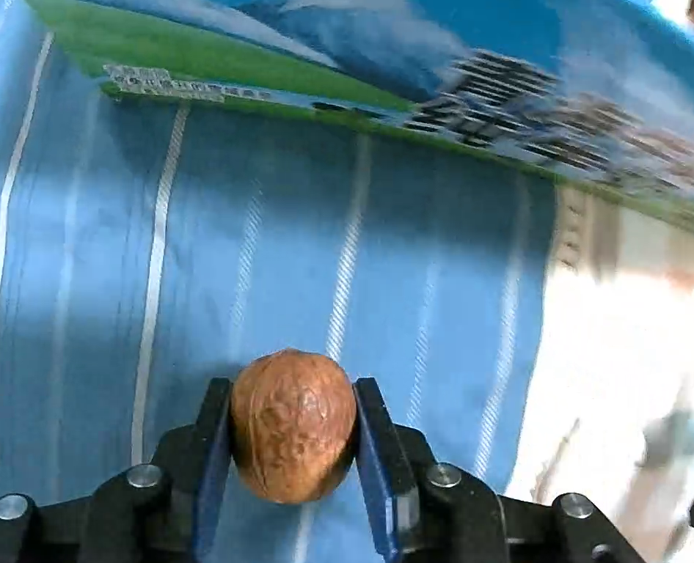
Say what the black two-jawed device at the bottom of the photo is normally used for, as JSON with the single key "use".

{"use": "gripping and picking up objects"}

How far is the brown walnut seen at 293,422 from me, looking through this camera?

92 millimetres

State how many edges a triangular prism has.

A triangular prism has nine edges.

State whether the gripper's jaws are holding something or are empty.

The gripper's jaws are holding something between them.

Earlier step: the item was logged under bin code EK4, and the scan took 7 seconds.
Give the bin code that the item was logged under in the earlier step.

The item was logged under bin code EK4.

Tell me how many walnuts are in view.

One walnut

